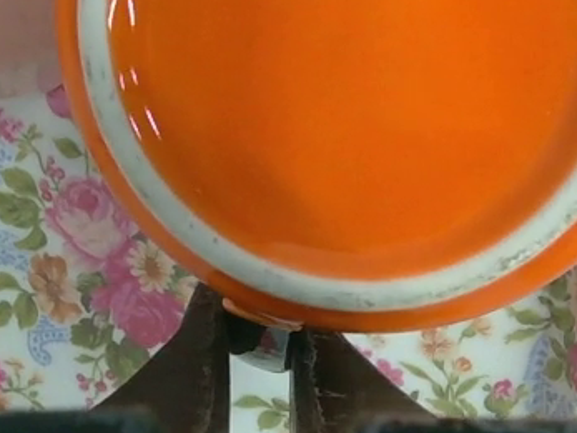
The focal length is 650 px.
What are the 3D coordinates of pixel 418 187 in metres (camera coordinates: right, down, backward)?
(0.017, -0.004, -0.088)

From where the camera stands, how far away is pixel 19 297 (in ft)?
0.730

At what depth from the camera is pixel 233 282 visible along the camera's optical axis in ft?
0.306

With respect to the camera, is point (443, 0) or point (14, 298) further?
point (14, 298)

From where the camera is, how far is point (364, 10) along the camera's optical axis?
0.084 meters

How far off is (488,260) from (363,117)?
0.025 m

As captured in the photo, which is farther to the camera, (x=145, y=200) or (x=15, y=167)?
(x=15, y=167)

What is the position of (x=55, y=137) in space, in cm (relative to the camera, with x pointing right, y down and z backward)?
(-7.1, -2.4, -19.7)

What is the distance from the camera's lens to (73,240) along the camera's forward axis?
20.7cm

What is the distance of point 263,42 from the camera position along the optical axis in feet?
0.287

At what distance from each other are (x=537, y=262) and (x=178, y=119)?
0.052 metres

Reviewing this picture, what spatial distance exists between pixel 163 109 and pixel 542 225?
5.3cm

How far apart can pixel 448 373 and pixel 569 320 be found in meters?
0.038

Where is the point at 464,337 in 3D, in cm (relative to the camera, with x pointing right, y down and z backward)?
(4.9, 3.3, -18.0)

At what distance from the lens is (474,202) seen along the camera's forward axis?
0.285 feet

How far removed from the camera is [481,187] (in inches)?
3.41

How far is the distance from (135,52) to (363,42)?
32 millimetres

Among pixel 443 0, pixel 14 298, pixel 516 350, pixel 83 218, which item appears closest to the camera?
pixel 443 0

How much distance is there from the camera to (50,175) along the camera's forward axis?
0.202 m

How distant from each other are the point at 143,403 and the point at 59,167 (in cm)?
13.7

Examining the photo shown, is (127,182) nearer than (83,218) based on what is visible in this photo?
Yes

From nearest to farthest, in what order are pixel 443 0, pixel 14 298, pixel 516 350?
1. pixel 443 0
2. pixel 516 350
3. pixel 14 298

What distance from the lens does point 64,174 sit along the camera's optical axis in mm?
200
